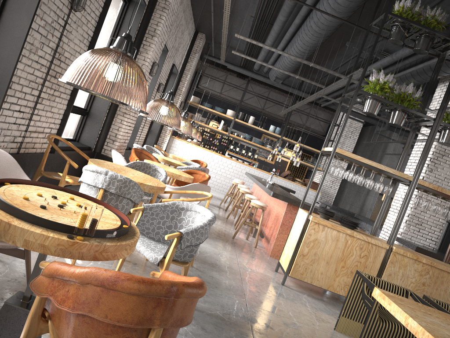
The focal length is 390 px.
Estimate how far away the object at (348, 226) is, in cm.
562.9
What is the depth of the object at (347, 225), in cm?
562.8
